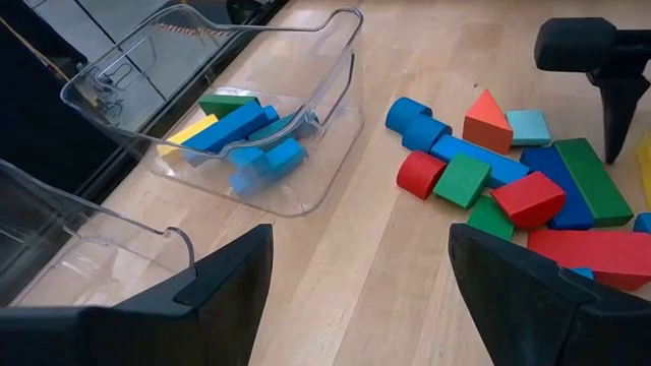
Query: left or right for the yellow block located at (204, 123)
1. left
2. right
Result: 1
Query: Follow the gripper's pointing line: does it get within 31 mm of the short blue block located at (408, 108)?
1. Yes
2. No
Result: 2
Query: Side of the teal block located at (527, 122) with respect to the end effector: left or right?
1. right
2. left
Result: 1
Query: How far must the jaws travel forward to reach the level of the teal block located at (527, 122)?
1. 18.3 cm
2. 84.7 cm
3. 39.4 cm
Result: 1
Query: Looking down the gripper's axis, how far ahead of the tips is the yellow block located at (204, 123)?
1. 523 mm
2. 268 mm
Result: 2
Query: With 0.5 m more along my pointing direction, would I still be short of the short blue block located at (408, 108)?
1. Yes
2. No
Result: 2
